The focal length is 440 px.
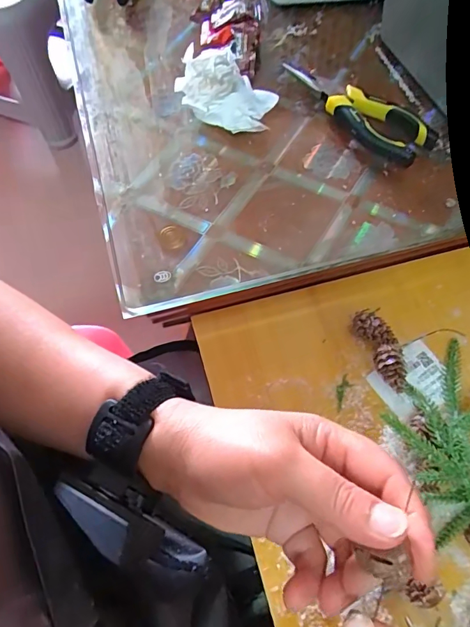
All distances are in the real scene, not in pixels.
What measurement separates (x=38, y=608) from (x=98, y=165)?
33.4cm

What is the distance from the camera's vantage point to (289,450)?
20.1cm

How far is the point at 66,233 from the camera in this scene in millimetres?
1169

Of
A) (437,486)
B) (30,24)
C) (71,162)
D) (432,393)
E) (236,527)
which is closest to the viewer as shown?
(236,527)

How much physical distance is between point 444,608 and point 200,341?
24.2 centimetres

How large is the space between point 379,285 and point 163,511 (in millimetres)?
250

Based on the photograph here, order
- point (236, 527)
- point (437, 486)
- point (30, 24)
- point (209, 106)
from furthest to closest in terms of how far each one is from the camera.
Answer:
point (30, 24) → point (209, 106) → point (437, 486) → point (236, 527)

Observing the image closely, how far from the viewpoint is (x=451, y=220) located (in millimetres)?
363

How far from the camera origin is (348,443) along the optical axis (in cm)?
22.3

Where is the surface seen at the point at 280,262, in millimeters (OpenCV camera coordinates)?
(36, -41, 349)

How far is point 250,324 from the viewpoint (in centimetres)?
36.1

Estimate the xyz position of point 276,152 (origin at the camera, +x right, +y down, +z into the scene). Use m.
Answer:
(0.038, -0.146, 0.395)

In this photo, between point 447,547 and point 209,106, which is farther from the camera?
point 209,106

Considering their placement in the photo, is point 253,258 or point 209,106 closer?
point 253,258

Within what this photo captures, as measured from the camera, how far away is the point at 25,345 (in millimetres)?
275

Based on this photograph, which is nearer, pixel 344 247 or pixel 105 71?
pixel 344 247

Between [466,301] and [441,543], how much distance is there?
18.9 cm

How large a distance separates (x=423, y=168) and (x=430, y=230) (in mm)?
67

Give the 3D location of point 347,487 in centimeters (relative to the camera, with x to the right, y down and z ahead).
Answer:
(5.0, 7.8, 19.5)

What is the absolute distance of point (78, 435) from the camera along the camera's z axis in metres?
0.262

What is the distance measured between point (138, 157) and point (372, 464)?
316 millimetres

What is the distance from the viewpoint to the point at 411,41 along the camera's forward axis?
1.426ft

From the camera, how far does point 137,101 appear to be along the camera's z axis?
0.417m
